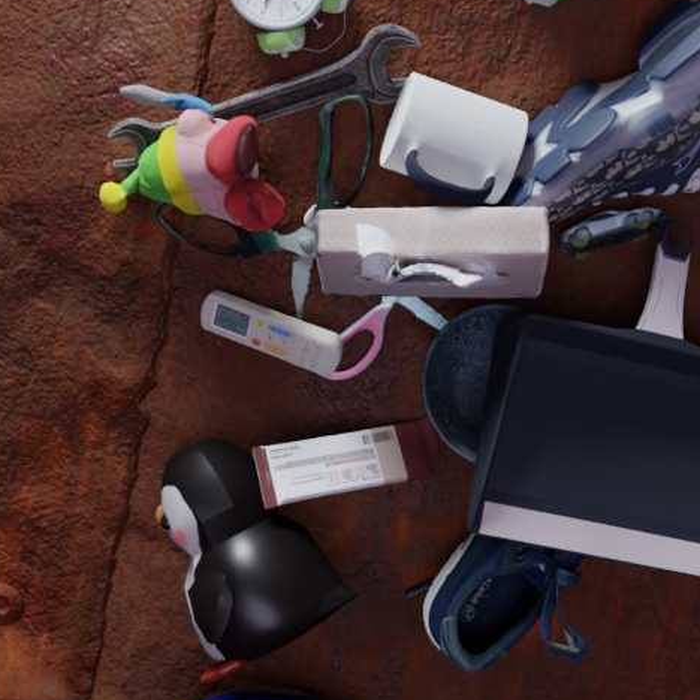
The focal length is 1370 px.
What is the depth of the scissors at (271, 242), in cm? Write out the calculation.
Edges: (351, 95), (245, 257)
True span parallel to the image plane ≈ 16.0 cm
Span in the image = √((351 - 245)² + (257 - 95)²) = 194 px
Depth = focal length × true span / span in the image = 1370 × 16.0 / 194 = 113.0 cm
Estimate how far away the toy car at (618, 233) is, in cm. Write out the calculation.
Edges: (560, 244), (663, 215)
True span parallel to the image plane ≈ 8.9 cm
Span in the image = √((663 - 560)² + (244 - 215)²) = 107 px
Depth = focal length × true span / span in the image = 1370 × 8.9 / 107 = 114.0 cm
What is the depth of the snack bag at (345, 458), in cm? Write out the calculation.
Edges: (258, 479), (439, 444)
True span parallel to the image plane ≈ 15.6 cm
Span in the image = √((439 - 258)² + (479 - 444)²) = 184 px
Depth = focal length × true span / span in the image = 1370 × 15.6 / 184 = 116.2 cm
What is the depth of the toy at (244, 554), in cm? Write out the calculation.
Edges: (170, 457), (299, 637)
True span parallel to the image plane ≈ 18.7 cm
Span in the image = √((299 - 170)² + (637 - 457)²) = 221 px
Depth = focal length × true span / span in the image = 1370 × 18.7 / 221 = 115.9 cm
